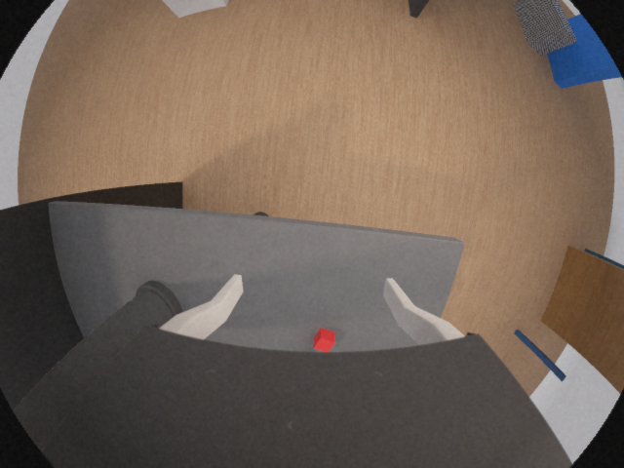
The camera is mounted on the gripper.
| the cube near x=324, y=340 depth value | 26.0 cm |
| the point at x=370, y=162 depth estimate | 90.6 cm |
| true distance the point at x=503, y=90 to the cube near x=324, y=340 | 164.5 cm |
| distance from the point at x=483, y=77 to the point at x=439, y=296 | 138.9 cm |
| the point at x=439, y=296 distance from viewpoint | 26.8 cm |
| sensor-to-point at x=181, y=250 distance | 25.5 cm |
